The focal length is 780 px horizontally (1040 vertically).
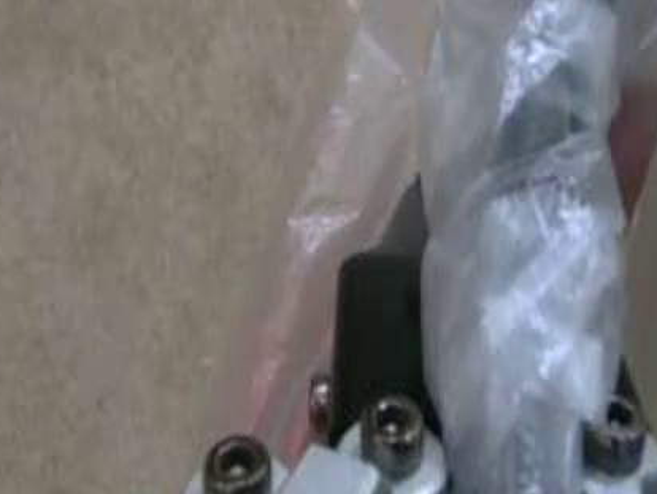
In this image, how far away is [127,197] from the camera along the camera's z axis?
55.9 centimetres

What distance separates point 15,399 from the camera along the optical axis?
1.617ft

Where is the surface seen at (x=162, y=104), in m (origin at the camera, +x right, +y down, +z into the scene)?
(-0.123, -0.081, 0.591)

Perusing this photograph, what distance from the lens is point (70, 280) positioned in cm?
52.7

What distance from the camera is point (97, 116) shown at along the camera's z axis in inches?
22.41

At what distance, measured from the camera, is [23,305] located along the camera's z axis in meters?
0.511

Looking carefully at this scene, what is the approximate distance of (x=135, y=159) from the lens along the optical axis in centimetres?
57.0

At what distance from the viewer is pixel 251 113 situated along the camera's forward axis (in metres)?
0.618

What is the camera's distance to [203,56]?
0.616 m

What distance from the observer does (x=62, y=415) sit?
50.0 cm

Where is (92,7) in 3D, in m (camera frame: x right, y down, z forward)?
(-0.176, -0.136, 0.594)
